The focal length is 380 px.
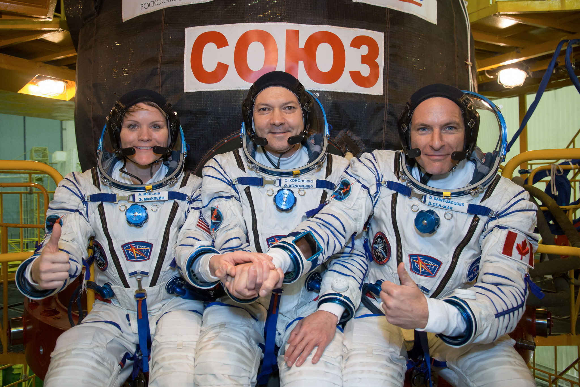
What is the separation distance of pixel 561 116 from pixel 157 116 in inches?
415

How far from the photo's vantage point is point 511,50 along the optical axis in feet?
23.2

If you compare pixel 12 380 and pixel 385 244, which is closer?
pixel 385 244

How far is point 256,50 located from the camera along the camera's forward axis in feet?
7.97

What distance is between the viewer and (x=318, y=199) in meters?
1.84

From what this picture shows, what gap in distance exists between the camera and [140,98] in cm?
188

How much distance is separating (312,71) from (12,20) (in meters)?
3.79

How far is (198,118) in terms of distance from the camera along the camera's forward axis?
8.28 feet

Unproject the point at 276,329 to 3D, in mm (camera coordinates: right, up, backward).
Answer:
(-59, -607, -1686)

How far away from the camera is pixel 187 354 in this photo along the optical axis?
1496 mm

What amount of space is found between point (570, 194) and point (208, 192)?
17.3 feet

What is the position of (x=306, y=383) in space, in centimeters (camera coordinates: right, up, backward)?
(6, -68, -134)

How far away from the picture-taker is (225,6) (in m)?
2.50

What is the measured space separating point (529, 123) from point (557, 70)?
3461mm

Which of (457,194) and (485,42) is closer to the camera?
(457,194)

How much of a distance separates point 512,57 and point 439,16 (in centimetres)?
509

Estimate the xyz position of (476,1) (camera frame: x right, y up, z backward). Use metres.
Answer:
(2.59, 2.66, -5.23)

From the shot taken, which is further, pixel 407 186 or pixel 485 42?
pixel 485 42

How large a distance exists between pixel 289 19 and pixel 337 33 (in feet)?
1.09

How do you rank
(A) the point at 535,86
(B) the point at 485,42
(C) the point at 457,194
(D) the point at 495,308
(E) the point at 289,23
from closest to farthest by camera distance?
(D) the point at 495,308 < (C) the point at 457,194 < (E) the point at 289,23 < (B) the point at 485,42 < (A) the point at 535,86

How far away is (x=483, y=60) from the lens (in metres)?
7.48

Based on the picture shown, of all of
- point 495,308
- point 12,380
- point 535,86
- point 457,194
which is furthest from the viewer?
point 535,86

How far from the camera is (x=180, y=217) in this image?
187cm
